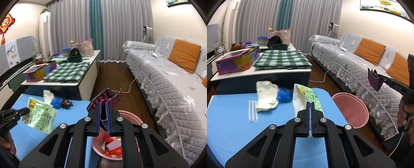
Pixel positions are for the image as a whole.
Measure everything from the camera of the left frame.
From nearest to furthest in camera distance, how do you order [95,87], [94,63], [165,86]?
[165,86]
[94,63]
[95,87]

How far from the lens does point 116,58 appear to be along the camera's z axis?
211.1cm

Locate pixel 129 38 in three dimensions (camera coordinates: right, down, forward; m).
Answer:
(0.690, -1.228, 1.776)

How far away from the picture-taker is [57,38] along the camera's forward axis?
1.785m

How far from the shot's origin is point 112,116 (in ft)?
0.273

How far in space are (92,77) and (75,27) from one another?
1.864m

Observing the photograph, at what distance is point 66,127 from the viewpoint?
0.208 ft

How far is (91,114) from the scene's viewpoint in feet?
0.293

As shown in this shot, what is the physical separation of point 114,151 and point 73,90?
437mm

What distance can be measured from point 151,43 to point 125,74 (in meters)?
1.360

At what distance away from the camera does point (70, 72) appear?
453 millimetres

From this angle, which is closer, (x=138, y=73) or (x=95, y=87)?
(x=138, y=73)

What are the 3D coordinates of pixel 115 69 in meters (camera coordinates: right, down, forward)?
(0.245, -0.316, 1.608)

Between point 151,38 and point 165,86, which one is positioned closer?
point 165,86

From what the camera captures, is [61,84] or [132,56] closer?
[61,84]

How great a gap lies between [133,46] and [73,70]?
141.1cm

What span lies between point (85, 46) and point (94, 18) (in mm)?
1445

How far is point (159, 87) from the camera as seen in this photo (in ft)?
1.528

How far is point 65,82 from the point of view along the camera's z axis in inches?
14.86

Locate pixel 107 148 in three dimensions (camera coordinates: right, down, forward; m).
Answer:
(0.026, 0.393, 0.378)

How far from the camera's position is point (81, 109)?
0.363m

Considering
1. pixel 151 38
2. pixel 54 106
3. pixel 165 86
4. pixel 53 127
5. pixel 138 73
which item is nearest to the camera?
pixel 53 127

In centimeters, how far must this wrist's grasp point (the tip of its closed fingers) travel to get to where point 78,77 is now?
28.5

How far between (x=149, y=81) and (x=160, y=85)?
6.39 inches

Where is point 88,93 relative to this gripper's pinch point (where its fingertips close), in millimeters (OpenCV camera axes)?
(-112, 31, 447)

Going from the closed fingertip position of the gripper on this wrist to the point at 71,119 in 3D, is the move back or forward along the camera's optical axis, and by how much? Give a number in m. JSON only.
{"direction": "forward", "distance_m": 0.179}

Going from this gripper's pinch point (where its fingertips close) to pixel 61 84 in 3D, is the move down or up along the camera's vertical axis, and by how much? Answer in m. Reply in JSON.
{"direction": "up", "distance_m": 0.038}
